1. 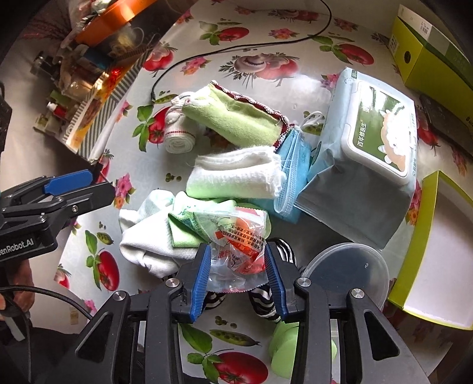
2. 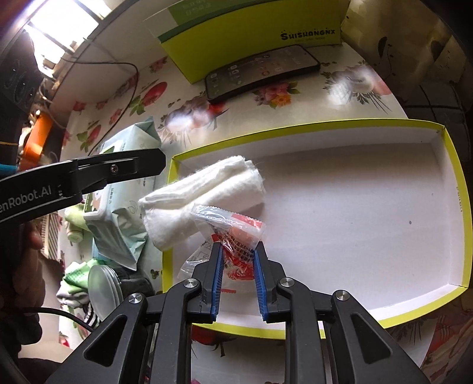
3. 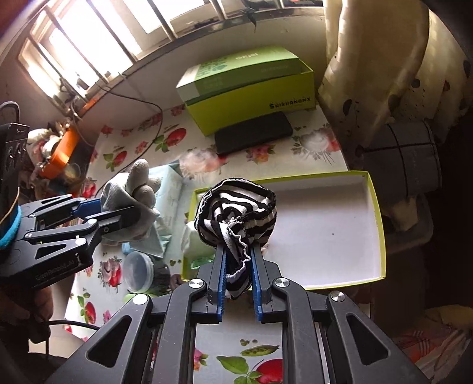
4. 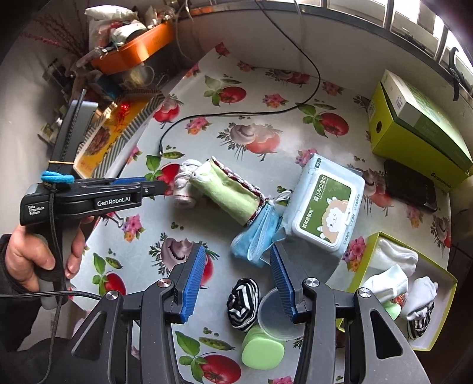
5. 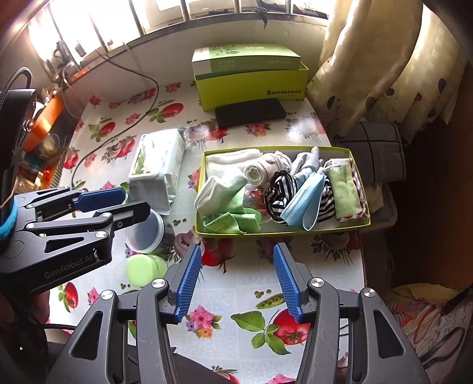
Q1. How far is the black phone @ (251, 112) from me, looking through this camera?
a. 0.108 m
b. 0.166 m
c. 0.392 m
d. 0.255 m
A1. c

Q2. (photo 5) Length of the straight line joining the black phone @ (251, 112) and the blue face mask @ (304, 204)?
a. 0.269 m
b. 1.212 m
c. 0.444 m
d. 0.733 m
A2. a

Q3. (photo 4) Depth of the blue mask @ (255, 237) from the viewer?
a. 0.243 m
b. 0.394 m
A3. a

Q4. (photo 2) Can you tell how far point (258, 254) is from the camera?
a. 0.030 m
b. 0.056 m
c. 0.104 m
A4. c

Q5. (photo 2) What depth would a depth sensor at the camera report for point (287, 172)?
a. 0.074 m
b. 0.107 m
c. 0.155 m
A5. c

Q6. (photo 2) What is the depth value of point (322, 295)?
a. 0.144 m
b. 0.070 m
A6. b

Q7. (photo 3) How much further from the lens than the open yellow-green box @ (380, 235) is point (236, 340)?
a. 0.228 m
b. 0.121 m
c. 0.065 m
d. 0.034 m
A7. d

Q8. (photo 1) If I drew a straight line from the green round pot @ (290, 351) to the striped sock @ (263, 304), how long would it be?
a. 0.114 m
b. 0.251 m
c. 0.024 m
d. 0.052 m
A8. d

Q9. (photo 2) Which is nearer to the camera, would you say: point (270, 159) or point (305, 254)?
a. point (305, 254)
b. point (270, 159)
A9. a

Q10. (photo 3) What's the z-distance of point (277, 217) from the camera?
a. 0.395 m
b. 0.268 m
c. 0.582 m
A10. b

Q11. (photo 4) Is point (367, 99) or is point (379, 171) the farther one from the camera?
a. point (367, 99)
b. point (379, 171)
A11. a

